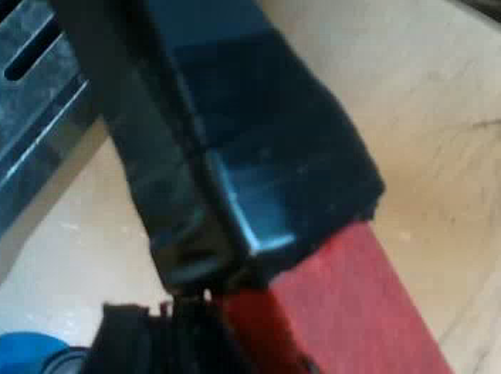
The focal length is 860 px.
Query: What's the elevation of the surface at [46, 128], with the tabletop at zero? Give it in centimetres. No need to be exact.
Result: It's 5 cm up.
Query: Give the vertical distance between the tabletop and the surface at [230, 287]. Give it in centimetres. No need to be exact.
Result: Its height is 19 cm.
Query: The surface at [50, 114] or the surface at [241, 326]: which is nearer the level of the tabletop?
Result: The surface at [50, 114] is lower.
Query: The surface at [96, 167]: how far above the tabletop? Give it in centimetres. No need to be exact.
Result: It's 0 cm up.
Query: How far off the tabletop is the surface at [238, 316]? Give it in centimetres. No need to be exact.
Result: It's 18 cm up.
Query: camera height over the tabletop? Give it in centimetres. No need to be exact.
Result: The camera is at 28 cm.
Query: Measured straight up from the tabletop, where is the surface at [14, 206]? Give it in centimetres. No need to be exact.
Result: It's 5 cm up.
